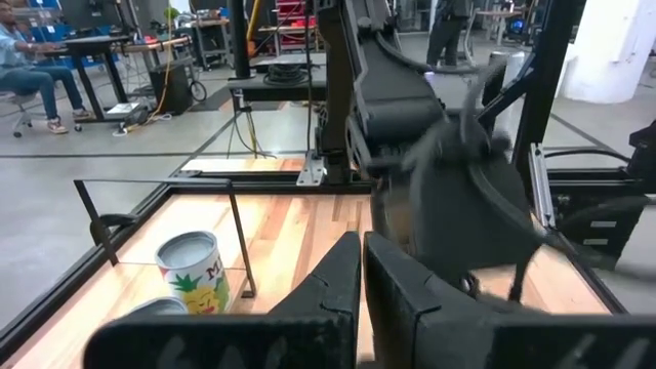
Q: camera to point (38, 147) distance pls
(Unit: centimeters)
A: 361.9 cm.
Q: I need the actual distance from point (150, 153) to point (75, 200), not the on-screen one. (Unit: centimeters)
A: 89.4 cm.
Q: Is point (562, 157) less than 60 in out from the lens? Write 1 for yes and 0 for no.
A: 1
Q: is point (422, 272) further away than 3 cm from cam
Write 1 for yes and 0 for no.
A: 1
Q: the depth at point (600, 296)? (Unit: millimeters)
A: 431 mm.
